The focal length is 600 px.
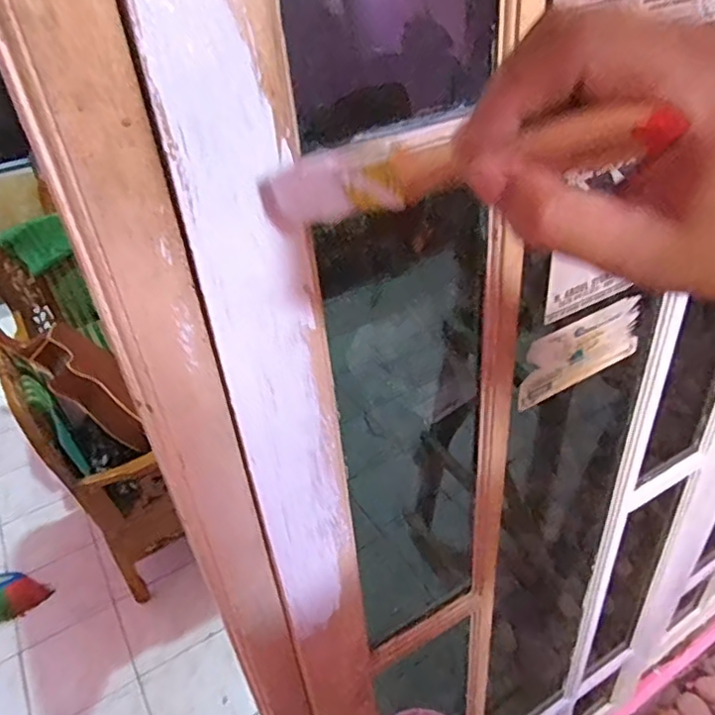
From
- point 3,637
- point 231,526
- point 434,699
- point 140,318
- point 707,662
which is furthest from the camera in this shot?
point 3,637

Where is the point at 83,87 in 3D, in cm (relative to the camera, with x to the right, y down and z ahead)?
(-10.5, -10.4, 23.0)

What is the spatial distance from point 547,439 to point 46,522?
6.392 feet

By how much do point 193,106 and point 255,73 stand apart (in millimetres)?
31

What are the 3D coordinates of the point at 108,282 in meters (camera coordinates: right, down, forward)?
(-0.115, -0.034, 0.276)

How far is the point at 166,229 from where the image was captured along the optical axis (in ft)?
0.90

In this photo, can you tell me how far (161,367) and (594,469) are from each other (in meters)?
1.76

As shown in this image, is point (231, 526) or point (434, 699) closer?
point (231, 526)

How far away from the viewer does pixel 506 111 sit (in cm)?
18.9

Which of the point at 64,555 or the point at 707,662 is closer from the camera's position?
the point at 707,662

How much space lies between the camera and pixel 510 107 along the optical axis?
0.19 meters

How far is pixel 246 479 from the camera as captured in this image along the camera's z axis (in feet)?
1.24

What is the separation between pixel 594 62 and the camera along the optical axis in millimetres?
171

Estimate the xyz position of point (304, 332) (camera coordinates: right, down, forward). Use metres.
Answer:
(-0.030, -0.014, 0.337)

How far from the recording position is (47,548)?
2.31m

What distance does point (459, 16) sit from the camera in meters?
0.34

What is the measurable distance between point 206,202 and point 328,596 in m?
0.34

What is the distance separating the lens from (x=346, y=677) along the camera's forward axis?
569 mm

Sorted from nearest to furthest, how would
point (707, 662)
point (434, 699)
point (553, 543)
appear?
point (434, 699), point (707, 662), point (553, 543)

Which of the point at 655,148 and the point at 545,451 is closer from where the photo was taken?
the point at 655,148

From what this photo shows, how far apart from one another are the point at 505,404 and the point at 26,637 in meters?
2.24

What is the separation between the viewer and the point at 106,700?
189.6 centimetres

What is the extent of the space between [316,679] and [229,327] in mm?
399
